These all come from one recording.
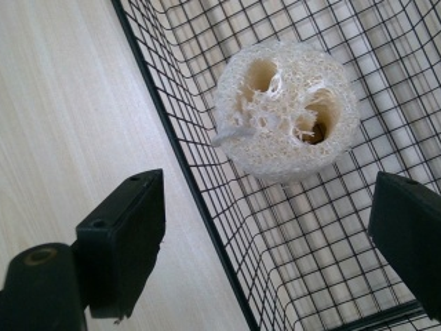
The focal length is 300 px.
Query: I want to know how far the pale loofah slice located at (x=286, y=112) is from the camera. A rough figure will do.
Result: about 12 cm
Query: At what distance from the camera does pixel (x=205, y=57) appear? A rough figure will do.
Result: about 21 cm
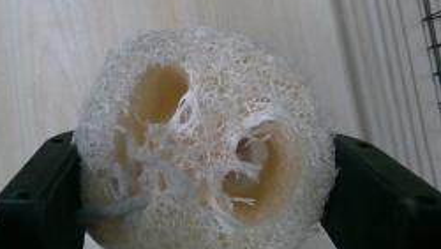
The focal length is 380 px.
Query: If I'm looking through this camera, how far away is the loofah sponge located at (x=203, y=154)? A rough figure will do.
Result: about 7 cm
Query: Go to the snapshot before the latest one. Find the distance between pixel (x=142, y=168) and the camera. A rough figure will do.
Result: about 22 cm
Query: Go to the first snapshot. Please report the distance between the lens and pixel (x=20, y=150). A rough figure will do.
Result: about 25 cm
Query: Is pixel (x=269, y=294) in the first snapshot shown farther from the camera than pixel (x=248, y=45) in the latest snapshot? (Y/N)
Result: Y
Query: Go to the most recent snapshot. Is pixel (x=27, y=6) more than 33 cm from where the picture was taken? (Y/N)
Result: N
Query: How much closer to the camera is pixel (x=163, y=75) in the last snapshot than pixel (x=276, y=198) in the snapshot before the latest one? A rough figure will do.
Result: 13 cm
